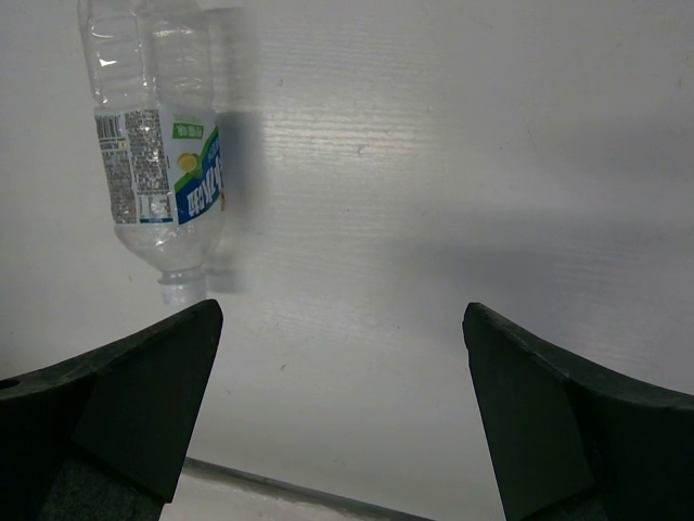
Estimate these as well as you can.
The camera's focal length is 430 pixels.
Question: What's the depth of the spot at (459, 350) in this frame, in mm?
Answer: Estimated at 291 mm.

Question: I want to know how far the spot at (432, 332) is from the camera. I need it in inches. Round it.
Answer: The camera is 12 in from the spot at (432, 332).

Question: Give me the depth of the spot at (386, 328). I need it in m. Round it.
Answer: 0.30 m.

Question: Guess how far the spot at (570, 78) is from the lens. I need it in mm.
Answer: Close to 237 mm.

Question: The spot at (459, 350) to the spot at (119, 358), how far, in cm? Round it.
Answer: Roughly 24 cm in a straight line.

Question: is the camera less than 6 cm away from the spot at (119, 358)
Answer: no

